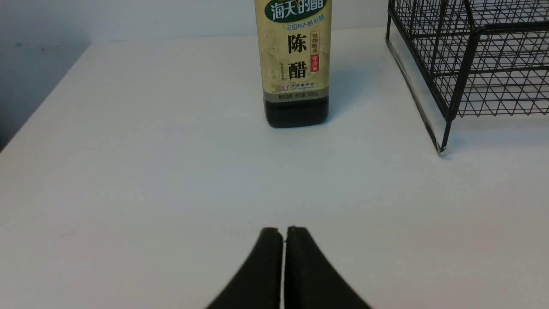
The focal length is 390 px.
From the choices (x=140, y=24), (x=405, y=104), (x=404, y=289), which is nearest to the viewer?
(x=404, y=289)

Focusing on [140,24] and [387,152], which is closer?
[387,152]

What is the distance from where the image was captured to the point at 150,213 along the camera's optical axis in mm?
318

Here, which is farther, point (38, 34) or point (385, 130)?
point (38, 34)

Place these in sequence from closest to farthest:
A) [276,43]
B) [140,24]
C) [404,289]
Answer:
1. [404,289]
2. [276,43]
3. [140,24]

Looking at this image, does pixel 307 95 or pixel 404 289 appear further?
pixel 307 95

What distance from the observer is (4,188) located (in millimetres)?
348

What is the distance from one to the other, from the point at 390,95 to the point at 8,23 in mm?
550

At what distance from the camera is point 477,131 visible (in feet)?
1.232

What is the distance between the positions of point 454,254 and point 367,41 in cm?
34.6

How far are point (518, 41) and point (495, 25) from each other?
277mm

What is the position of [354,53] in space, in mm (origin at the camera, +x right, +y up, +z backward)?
(103, 139, -510)

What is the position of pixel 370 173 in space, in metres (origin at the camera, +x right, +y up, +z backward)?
(0.083, -0.012, -0.340)

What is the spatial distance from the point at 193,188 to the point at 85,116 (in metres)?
0.182

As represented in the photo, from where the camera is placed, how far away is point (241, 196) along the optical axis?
0.327 metres

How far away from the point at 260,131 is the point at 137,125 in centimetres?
13.2

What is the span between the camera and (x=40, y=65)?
2.003 feet

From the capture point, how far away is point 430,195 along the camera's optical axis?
12.51 inches

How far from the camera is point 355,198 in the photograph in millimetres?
319

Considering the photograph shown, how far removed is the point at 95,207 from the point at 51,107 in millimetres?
193

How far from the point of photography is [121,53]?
54.8cm

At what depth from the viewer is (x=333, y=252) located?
0.281 metres

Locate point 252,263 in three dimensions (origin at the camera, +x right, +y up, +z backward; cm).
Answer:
(-0.5, -2.4, -9.1)
